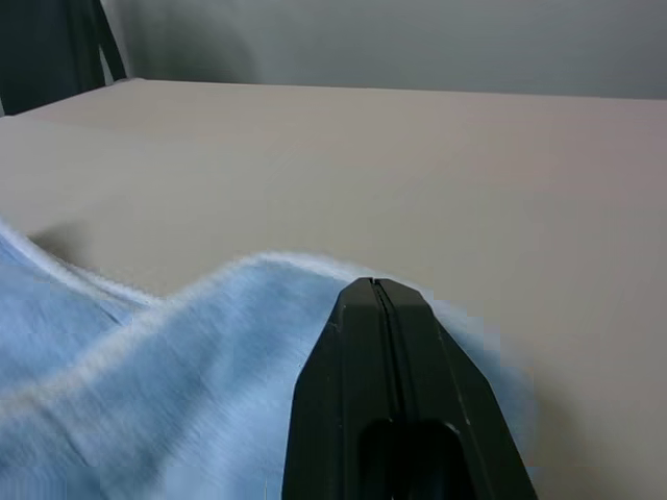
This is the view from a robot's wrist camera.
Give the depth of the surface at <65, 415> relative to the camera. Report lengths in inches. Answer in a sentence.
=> The z-distance from the camera to the surface at <65, 415> is 4.0 inches.
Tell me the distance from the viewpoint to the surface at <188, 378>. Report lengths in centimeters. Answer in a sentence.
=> The distance from the camera to the surface at <188, 378> is 10.6 centimeters.
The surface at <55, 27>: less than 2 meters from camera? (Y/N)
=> Y.
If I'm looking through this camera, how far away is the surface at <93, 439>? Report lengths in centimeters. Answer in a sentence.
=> The distance between the lens and the surface at <93, 439> is 9.7 centimeters.
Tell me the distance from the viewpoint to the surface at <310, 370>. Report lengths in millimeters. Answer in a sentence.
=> From the viewpoint of this photo, the surface at <310, 370> is 66 millimeters away.
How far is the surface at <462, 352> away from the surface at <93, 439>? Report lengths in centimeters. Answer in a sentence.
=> A string stretched from the surface at <462, 352> to the surface at <93, 439> would measure 8.8 centimeters.
